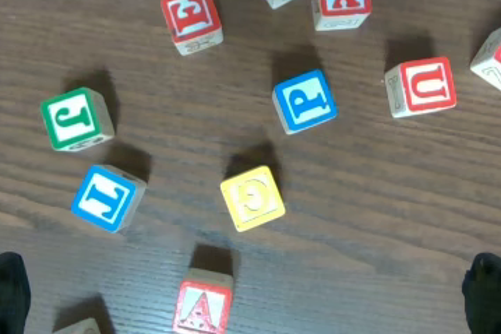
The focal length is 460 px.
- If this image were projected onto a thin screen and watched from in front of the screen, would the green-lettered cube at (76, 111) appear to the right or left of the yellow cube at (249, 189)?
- Left
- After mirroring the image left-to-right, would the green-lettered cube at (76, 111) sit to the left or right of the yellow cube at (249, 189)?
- Right
